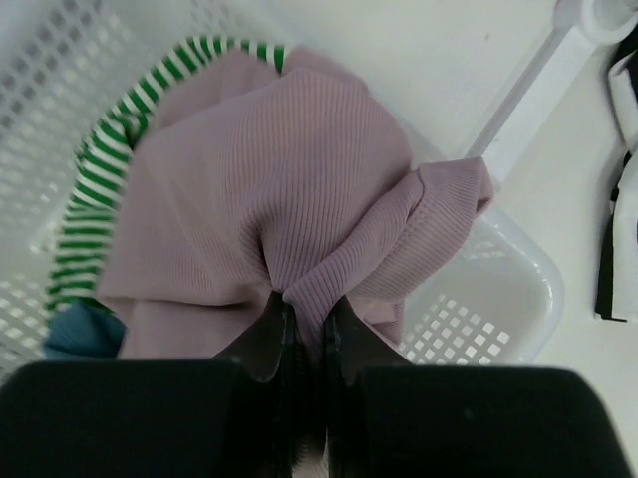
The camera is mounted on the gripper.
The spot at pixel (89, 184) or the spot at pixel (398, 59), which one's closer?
the spot at pixel (89, 184)
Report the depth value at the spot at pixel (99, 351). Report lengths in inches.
8.6 inches
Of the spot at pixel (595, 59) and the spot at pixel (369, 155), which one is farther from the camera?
the spot at pixel (595, 59)
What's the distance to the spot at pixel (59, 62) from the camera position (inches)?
8.7 inches
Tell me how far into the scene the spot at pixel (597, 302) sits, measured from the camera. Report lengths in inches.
14.2 inches
